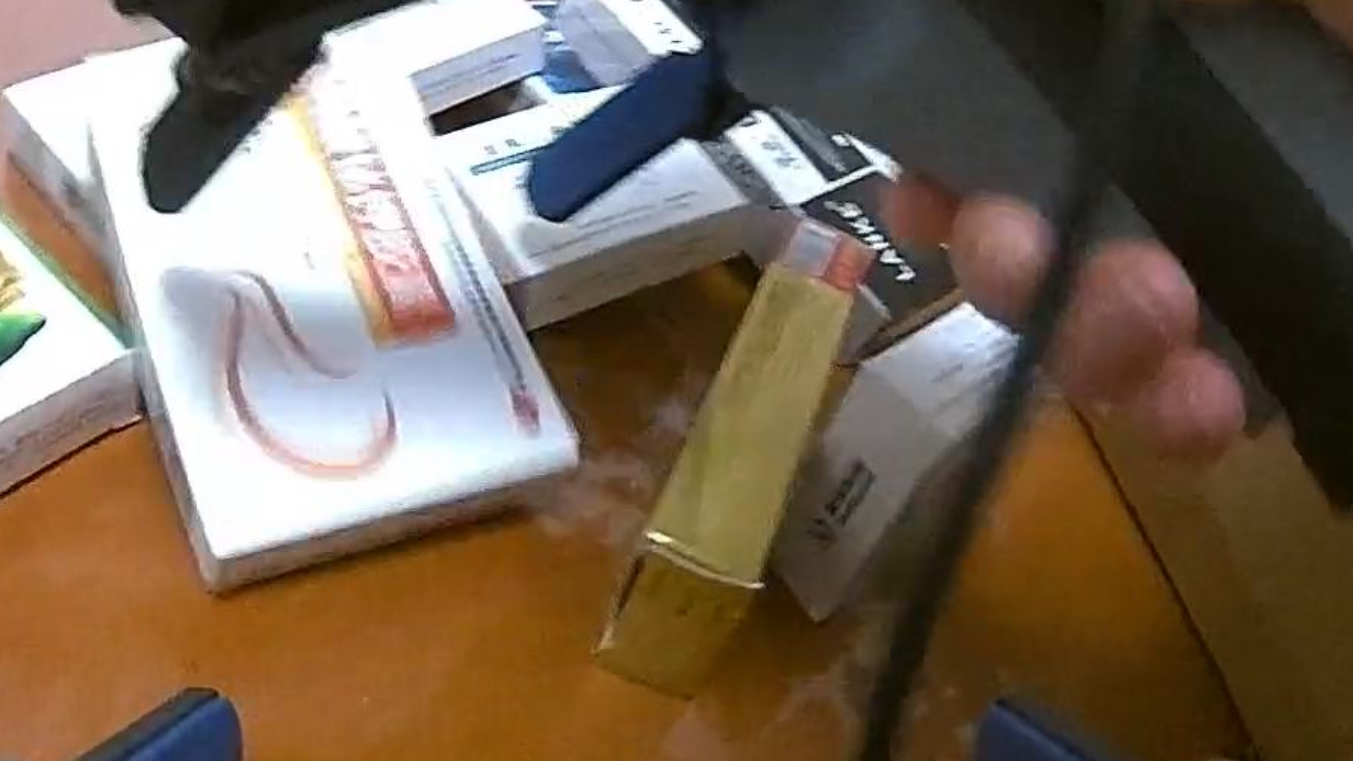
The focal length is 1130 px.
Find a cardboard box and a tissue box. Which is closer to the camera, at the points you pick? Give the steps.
Cardboard box: pixel (695, 572), depth ~ 20.9 cm
Tissue box: pixel (678, 217), depth ~ 29.7 cm
Compare the depths: 20.9 < 29.7
Closer: cardboard box
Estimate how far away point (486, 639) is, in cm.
22.8
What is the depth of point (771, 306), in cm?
27.0
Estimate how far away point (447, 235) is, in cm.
25.5
